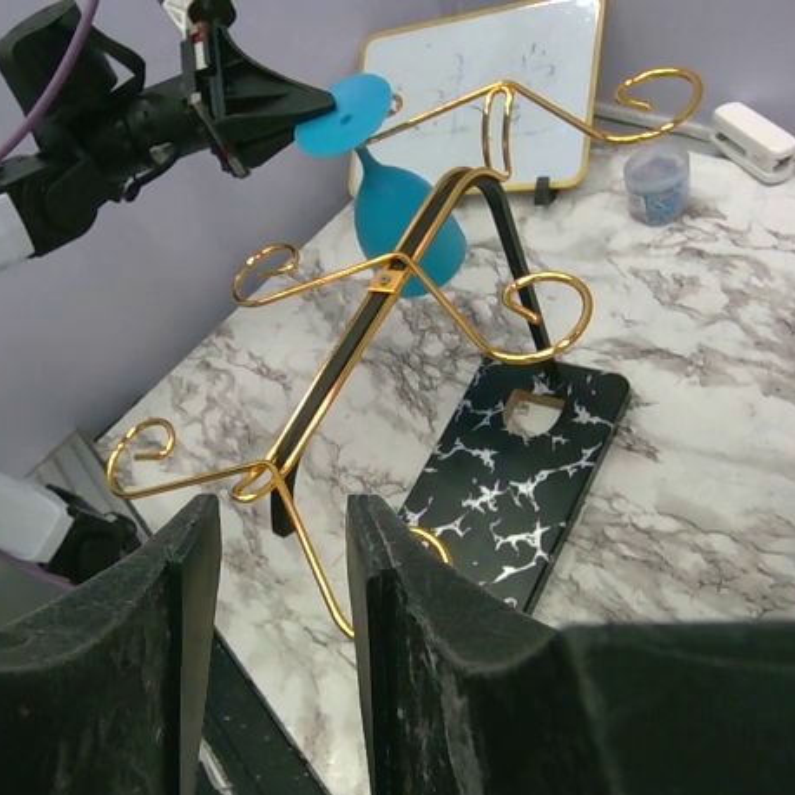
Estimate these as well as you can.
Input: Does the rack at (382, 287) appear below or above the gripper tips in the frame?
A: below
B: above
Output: B: above
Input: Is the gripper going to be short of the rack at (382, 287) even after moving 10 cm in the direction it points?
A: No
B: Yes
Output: B: Yes
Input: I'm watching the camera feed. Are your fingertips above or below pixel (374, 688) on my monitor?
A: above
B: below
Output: A: above
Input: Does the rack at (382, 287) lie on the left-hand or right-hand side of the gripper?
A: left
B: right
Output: B: right
